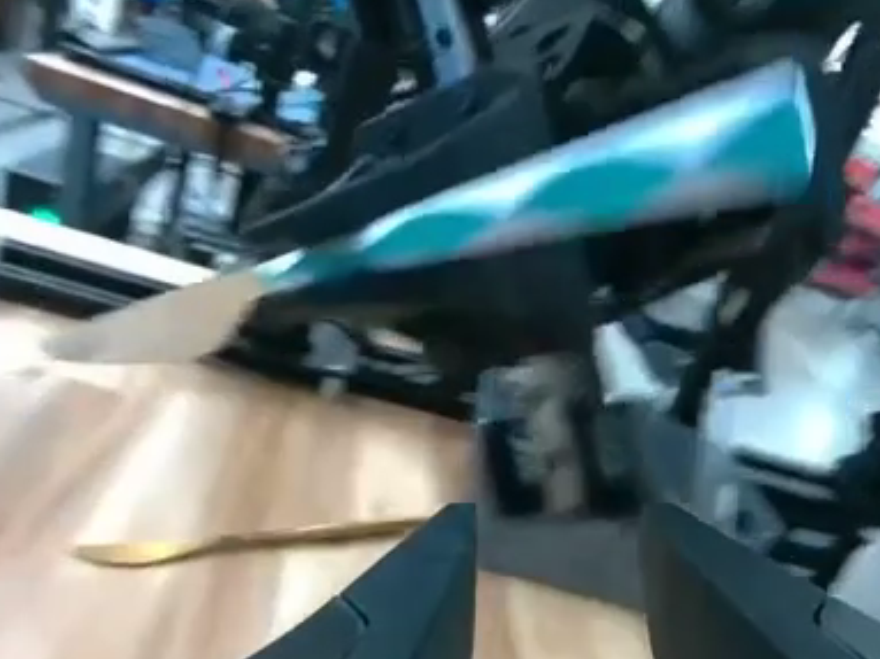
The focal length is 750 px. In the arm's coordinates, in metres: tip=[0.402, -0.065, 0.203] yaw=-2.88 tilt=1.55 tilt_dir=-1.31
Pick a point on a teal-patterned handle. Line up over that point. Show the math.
Teal-patterned handle: pixel (713, 152)
Where the gripper would land: below the picture
Offset right in the picture: about 0.021 m
Offset up in the picture: about 0.094 m
Picture right, in the arm's axes = (cos(yaw), sin(yaw)) = (cos(-2.88), sin(-2.88)) = (-0.966, -0.259)
Picture up, in the arm's axes = (-sin(yaw), cos(yaw)) = (0.259, -0.966)
Move = offset right * picture right + offset up * picture up = 0.021 * (-0.966, -0.259) + 0.094 * (0.259, -0.966) = (0.004, -0.096) m
Target = tip + move = (0.402, -0.065) + (0.004, -0.096) = (0.406, -0.161) m
Length of the move = sqrt(0.004^2 + (-0.096)^2) = 0.096 m
Lined up before the move (within 0.02 m)? 0.096 >= 0.02, so no
